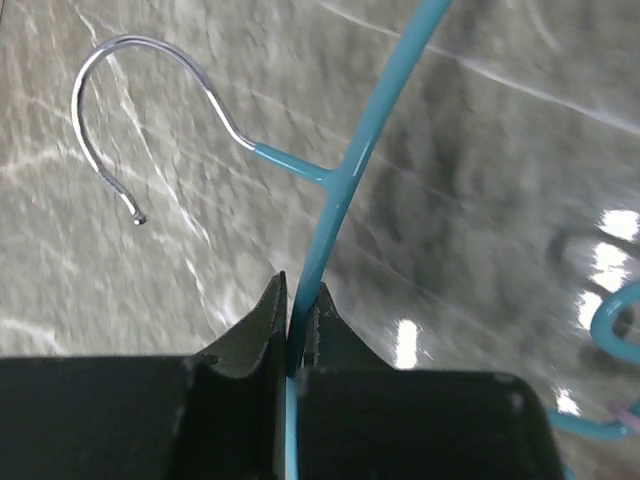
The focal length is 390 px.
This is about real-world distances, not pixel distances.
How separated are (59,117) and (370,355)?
0.220 meters

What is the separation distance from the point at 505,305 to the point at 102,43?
0.213m

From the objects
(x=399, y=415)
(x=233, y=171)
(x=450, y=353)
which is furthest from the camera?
(x=233, y=171)

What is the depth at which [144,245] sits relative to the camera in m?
0.207

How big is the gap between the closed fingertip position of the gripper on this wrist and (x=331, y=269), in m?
0.020

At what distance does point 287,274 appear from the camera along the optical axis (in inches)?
6.86

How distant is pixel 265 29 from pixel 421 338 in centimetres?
13.6

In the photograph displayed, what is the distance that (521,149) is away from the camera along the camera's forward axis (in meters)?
0.126

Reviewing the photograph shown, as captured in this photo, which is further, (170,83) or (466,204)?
(170,83)

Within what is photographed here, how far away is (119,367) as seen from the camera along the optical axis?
0.034 metres

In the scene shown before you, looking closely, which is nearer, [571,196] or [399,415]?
[399,415]

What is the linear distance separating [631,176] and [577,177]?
1.4cm

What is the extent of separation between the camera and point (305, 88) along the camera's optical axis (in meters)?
0.151

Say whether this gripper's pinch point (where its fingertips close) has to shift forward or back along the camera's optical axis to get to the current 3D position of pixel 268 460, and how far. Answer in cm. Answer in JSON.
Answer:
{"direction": "back", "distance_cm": 7.9}

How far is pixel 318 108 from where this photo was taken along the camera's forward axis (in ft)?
0.495

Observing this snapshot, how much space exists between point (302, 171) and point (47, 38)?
18.2 centimetres

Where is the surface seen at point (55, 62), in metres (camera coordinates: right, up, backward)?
(-0.138, 0.094, -0.203)

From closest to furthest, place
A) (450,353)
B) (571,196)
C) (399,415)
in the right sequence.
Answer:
(399,415), (571,196), (450,353)

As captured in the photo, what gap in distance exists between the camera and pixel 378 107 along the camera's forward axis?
106 millimetres

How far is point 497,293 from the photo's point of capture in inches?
5.49

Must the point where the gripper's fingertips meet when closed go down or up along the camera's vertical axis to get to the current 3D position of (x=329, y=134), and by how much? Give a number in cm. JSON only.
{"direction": "up", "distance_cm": 5.9}

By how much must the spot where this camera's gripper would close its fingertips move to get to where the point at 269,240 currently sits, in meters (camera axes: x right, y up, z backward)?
(-0.016, 0.019, -0.025)

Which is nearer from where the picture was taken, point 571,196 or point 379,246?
point 571,196

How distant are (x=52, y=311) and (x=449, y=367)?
0.824 feet

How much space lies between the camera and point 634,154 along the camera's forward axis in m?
0.114

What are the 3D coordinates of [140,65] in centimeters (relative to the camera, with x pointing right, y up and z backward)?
(-8.3, 8.3, -18.1)

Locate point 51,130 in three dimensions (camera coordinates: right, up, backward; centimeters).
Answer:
(-14.9, 6.3, -21.6)
